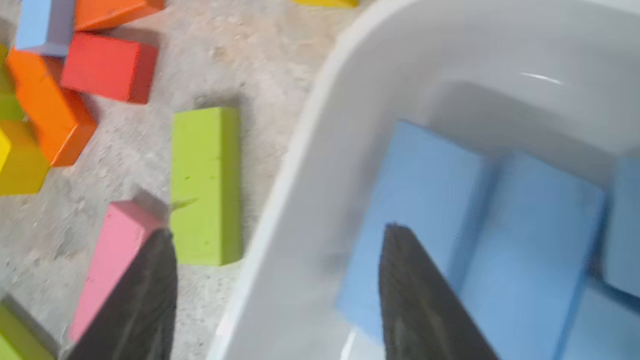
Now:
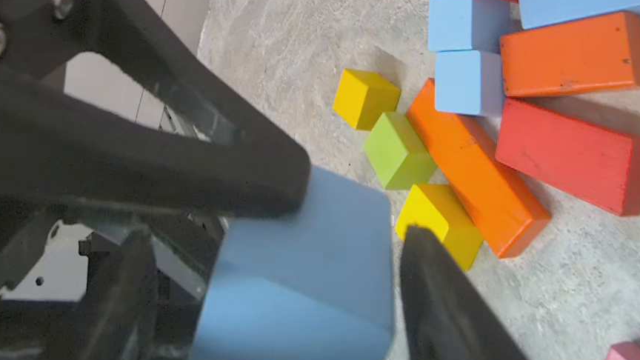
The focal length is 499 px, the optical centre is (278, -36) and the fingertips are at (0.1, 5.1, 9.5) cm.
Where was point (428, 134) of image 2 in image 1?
[17, 78]
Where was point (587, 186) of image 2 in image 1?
[112, 87]
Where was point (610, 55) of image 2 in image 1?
out of view
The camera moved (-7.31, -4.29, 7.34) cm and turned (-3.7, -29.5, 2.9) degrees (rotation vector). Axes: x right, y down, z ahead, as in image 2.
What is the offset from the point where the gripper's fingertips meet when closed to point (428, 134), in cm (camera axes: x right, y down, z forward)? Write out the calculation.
Match in image 1: (17, 78)
Lens distortion: small
Without the rotation = (17, 78) rotated by (3.7, 29.5, -2.9) degrees = (300, 39)
Shift in x = 300 − 428 = -128 px
Pixels from centre = 300 − 278 = 22 px
Depth = (focal length × move right − pixels from centre × move ahead) ÷ shift = (499 × (-7.31) − 22 × 7.34) ÷ (-128) = (-3647.69 − 161.48) ÷ (-128) = -3809.17 ÷ (-128) = 29.8 cm
Right of the camera ≈ 9.0 cm
Down from the camera ≈ 9.5 cm
Offset = (right, down, depth) − fingertips = (9.0, 9.5, 29.8) − (0.1, 5.1, 9.5) = (8.9, 4.4, 20.3) cm
Between the fingers? no
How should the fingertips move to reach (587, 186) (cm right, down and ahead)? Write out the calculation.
Match in image 1: (112, 87)
Lens distortion: small
Without the rotation = (112, 87) rotated by (3.7, 29.5, -2.9) degrees = (382, 51)
Shift in x = 382 − 587 = -205 px
Pixels from centre = 382 − 278 = 104 px
Depth = (focal length × move right − pixels from centre × move ahead) ÷ shift = (499 × (-7.31) − 104 × 7.34) ÷ (-205) = (-3647.69 − 763.36) ÷ (-205) = -4411.05 ÷ (-205) = 21.5 cm
Right of the camera ≈ 13.4 cm
Down from the camera ≈ 8.9 cm
Offset = (right, down, depth) − fingertips = (13.4, 8.9, 21.5) − (0.1, 5.1, 9.5) = (13.3, 3.8, 12.0) cm
Between the fingers? no
